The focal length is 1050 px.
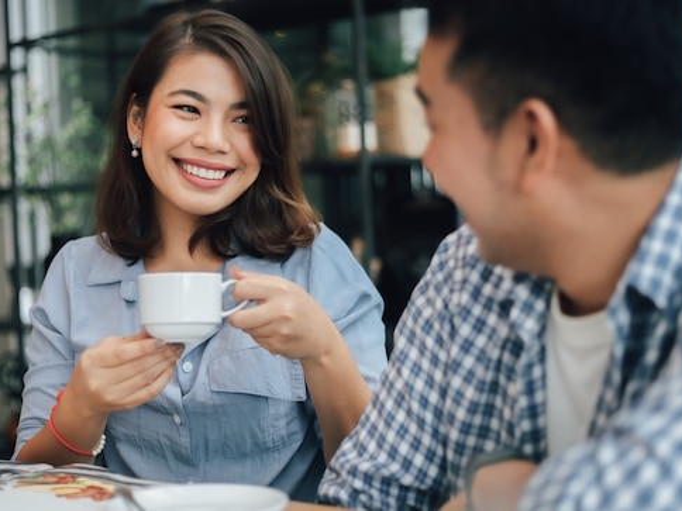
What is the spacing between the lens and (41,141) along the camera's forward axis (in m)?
4.23

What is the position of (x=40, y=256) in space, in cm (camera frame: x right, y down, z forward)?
(-125, 1, 433)

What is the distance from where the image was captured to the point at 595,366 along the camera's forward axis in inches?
39.3

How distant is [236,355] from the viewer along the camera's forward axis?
1625 mm

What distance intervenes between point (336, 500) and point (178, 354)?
0.29 m

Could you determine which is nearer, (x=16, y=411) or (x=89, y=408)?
(x=89, y=408)

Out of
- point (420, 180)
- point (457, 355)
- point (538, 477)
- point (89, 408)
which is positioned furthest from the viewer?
point (420, 180)

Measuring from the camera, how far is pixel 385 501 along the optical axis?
3.88 ft

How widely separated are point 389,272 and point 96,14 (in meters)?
1.81

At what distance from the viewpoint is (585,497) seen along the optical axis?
28.2 inches

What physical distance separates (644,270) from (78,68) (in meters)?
3.67

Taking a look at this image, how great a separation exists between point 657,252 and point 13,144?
3.66 metres

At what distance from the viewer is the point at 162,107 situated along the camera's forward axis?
1.67 meters

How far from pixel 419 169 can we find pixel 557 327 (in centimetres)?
217

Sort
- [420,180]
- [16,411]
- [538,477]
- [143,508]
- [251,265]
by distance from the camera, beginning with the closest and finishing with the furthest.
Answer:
[538,477], [143,508], [251,265], [420,180], [16,411]

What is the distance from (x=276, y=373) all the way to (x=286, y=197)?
1.00 ft

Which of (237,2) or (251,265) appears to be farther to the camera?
(237,2)

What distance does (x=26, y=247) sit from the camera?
4.41 meters

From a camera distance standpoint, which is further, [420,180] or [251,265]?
[420,180]

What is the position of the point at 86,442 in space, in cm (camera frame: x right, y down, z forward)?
(-36, 26, 147)

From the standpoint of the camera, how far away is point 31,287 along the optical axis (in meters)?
4.32

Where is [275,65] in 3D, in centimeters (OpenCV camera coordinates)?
(-11, -31, 171)

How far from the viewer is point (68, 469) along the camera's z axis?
1207mm
